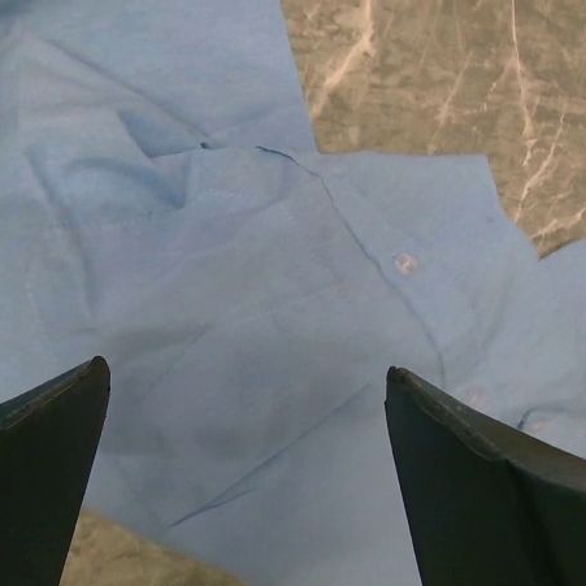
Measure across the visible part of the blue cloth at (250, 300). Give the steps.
Physical size: about 24.7 cm
Edges: (95, 507), (362, 152)
Size in the image = sqrt((362 - 95)^2 + (507 - 152)^2) = 444 px
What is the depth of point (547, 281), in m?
0.34
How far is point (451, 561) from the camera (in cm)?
9.7
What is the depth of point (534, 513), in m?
0.07
